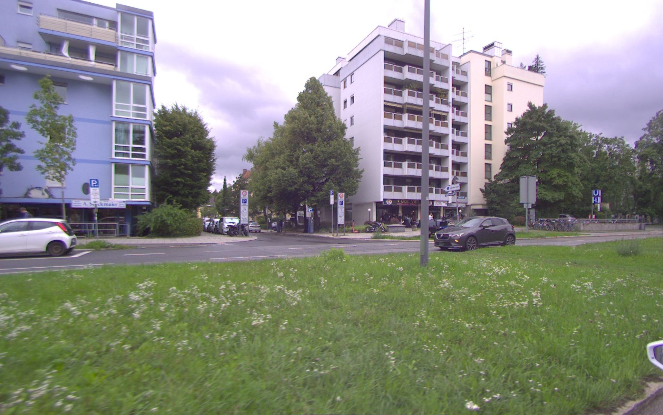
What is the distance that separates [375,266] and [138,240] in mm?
17085

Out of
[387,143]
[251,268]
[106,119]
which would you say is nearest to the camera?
[251,268]

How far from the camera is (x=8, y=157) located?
61.4ft

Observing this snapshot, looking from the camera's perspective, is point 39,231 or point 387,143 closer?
point 39,231

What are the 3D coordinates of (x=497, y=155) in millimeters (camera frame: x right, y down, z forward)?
(24230, -7731, 50517)

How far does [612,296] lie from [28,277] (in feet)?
33.3

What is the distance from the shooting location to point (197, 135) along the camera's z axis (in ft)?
88.4

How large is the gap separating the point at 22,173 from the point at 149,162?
7.36 meters

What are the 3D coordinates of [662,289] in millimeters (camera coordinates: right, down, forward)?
(5452, 1260, 5639)

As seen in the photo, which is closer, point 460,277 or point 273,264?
point 460,277

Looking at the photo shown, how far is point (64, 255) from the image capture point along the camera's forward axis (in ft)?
40.4

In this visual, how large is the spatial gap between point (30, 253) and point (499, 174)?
151ft

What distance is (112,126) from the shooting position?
23.3 meters

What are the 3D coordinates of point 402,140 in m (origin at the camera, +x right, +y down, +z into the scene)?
(8.35, -8.06, 41.31)

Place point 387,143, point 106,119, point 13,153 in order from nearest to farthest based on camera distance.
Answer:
point 13,153 < point 106,119 < point 387,143

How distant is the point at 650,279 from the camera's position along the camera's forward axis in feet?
21.2

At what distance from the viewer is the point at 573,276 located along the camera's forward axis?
643 cm

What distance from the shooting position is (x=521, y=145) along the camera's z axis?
48550mm

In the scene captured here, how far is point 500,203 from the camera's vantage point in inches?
1761

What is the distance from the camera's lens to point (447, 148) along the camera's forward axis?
4474cm

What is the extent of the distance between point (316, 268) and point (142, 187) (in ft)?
70.0

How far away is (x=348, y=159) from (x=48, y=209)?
84.1ft

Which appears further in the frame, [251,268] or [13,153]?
[13,153]
